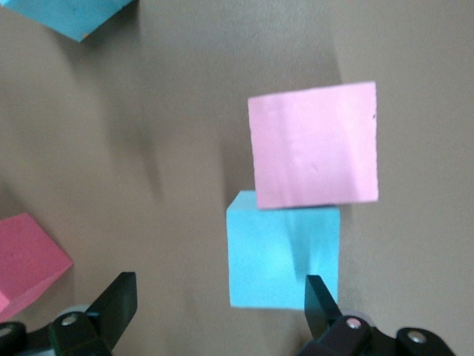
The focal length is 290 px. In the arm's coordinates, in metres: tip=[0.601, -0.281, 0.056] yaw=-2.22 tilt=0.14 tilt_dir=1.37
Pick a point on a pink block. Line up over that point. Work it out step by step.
Pink block: pixel (312, 144)
Spot straight below the gripper: (235, 249)
Error right in the image: about 0.050 m
Error up in the image: about 0.082 m
Image right, in the arm's axes = (cos(yaw), sin(yaw)) = (cos(-2.22), sin(-2.22)) = (-0.605, -0.797)
Image up, in the arm's axes = (-sin(yaw), cos(yaw)) = (0.797, -0.605)
Move = error right * image right + error up * image up = 0.050 * (-0.605, -0.797) + 0.082 * (0.797, -0.605) = (0.035, -0.089) m
New position = tip + move = (0.601, -0.281) + (0.035, -0.089) = (0.636, -0.370) m
Distance to move = sqrt(0.035^2 + (-0.089)^2) = 0.096 m
Lined up before moving (within 0.02 m)? 0.096 >= 0.02, so no
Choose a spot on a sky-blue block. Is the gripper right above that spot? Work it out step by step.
Sky-blue block: pixel (283, 256)
Spot straight below the gripper: (235, 249)
Error right in the image: about 0.035 m
Error up in the image: about 0.022 m, after correcting for the viewing angle (in raw pixels, the point is below the landing spot)
Image right, in the arm's axes = (cos(yaw), sin(yaw)) = (cos(-2.22), sin(-2.22)) = (-0.605, -0.797)
Image up, in the arm's axes = (-sin(yaw), cos(yaw)) = (0.797, -0.605)
Move = error right * image right + error up * image up = 0.035 * (-0.605, -0.797) + 0.022 * (0.797, -0.605) = (-0.004, -0.041) m
New position = tip + move = (0.601, -0.281) + (-0.004, -0.041) = (0.597, -0.322) m
Distance to move = sqrt((-0.004)^2 + (-0.041)^2) = 0.041 m
Lined up (within 0.02 m)? 0.041 >= 0.02, so no
